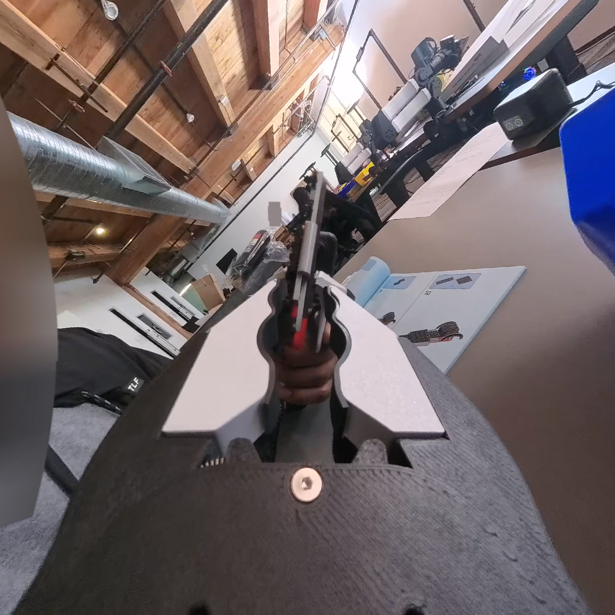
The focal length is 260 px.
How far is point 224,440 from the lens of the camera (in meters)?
0.064

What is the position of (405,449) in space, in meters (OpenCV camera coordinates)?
(0.023, 0.033, 0.061)

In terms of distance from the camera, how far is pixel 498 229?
291 mm

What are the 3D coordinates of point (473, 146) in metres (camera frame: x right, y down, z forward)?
(0.361, -0.350, 0.562)

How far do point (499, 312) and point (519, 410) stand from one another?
8.7 centimetres

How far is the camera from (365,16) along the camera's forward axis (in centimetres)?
419.3

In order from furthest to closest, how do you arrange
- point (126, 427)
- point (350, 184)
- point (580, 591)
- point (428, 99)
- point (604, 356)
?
point (350, 184)
point (428, 99)
point (604, 356)
point (580, 591)
point (126, 427)

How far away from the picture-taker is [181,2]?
247.4 cm

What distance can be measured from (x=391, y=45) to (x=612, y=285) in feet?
19.166

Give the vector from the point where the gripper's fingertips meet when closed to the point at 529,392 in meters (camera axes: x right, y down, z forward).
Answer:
(0.135, 0.066, 0.003)

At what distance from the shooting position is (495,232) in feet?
0.949

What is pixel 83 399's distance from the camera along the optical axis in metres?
0.267

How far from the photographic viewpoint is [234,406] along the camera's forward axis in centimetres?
6.9

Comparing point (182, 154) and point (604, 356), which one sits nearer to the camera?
point (604, 356)

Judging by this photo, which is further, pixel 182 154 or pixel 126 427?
pixel 182 154

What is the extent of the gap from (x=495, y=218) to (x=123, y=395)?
484mm

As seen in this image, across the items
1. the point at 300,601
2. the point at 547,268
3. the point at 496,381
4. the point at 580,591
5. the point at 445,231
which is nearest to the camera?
the point at 300,601

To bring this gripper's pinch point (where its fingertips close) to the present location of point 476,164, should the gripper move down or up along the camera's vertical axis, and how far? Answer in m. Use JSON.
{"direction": "up", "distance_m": 0.248}

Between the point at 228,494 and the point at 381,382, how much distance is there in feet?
0.158

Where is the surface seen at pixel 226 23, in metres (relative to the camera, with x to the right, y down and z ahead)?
(-1.102, -3.865, 3.516)

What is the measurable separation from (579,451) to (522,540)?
0.120m

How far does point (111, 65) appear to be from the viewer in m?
2.185

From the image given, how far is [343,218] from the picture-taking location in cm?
252.0

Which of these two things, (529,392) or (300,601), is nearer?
(300,601)

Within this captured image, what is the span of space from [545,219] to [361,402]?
29.8cm

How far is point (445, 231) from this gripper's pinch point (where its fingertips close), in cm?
32.2

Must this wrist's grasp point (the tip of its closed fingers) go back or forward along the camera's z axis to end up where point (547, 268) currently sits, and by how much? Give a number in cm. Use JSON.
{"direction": "forward", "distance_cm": 5.4}
